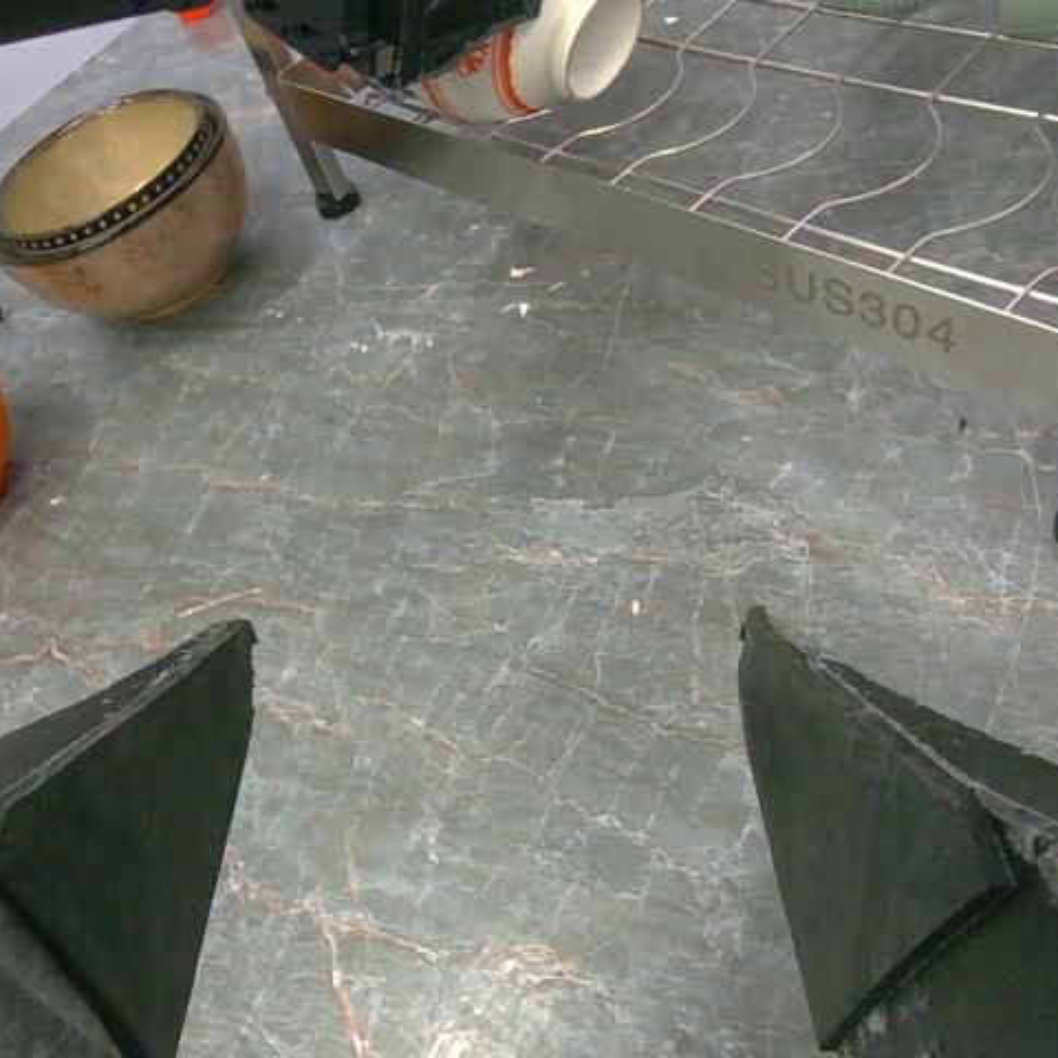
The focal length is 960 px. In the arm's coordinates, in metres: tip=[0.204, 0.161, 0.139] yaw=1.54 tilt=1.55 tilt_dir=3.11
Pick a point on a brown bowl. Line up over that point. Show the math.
Brown bowl: pixel (109, 230)
Going straight down, the gripper lands at: (640, 894)
Gap right in the picture: about -0.194 m
Gap up in the picture: about 0.276 m
Picture right, in the arm's axes = (cos(yaw), sin(yaw)) = (cos(1.54), sin(1.54)) = (0.031, 1.000)
Picture up, in the arm's axes = (-sin(yaw), cos(yaw)) = (-1.000, 0.031)
Move = gap right * picture right + gap up * picture up = -0.194 * (0.031, 1.000) + 0.276 * (-1.000, 0.031) = (-0.282, -0.185) m
New position = tip + move = (0.204, 0.161) + (-0.282, -0.185) = (-0.078, -0.024) m
Length of the move = sqrt((-0.282)^2 + (-0.185)^2) = 0.337 m
Lined up already (within 0.02 m)? 0.337 >= 0.02, so no
